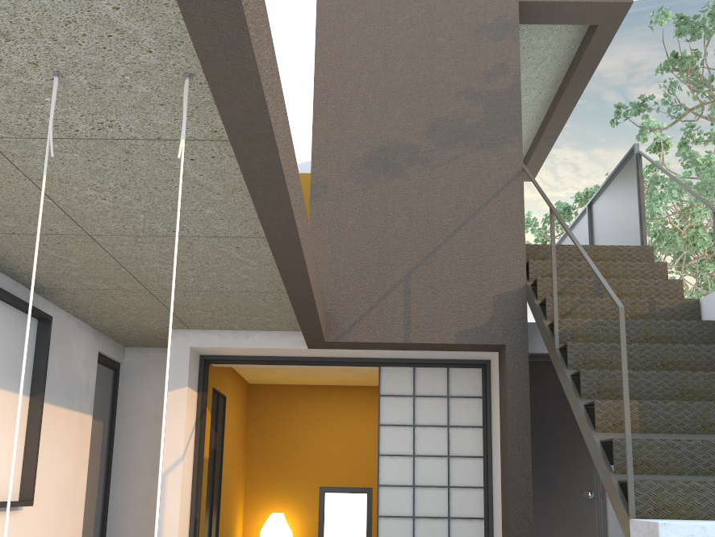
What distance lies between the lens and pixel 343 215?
19.3 ft

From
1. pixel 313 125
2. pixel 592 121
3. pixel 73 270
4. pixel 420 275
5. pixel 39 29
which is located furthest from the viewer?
pixel 592 121

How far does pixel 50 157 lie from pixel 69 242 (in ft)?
3.52

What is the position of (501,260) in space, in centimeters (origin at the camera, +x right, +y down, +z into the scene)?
(115, -6, 576)

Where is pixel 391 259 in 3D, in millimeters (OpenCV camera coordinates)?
(275, -68, 5766)

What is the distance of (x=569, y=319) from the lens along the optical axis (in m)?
4.88

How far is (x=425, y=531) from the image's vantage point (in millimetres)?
5856

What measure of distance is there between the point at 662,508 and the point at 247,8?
2.89 metres

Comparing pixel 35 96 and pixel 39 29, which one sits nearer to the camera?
pixel 39 29

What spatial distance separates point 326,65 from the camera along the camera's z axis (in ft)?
20.6

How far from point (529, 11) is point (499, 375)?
3246 mm

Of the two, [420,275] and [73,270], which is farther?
[420,275]

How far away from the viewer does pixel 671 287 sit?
214 inches

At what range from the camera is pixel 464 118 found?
20.1 feet

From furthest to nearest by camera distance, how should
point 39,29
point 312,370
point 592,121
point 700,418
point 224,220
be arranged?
1. point 592,121
2. point 312,370
3. point 700,418
4. point 224,220
5. point 39,29

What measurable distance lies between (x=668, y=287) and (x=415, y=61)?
9.16 feet

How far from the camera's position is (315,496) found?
27.9ft

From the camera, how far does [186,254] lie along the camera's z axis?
13.3 ft

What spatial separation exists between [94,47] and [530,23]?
5342mm

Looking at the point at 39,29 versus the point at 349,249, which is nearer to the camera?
the point at 39,29

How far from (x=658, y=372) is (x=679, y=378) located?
0.12 m

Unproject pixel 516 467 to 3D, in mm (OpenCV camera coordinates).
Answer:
(1201, 1497, 5266)

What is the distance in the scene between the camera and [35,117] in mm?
2615
